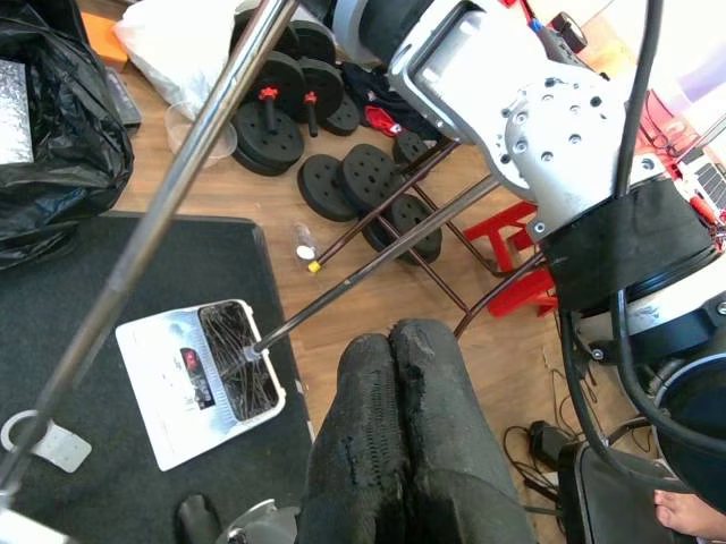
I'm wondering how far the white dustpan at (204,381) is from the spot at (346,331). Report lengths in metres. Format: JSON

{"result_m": 0.393}

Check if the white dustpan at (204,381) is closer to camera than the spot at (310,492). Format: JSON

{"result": false}

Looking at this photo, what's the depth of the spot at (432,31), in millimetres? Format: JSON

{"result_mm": 229}

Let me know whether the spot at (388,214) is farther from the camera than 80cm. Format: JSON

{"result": true}

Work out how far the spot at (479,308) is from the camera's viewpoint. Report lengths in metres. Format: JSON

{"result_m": 1.318}

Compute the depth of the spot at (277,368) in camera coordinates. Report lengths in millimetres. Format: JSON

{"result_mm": 985}

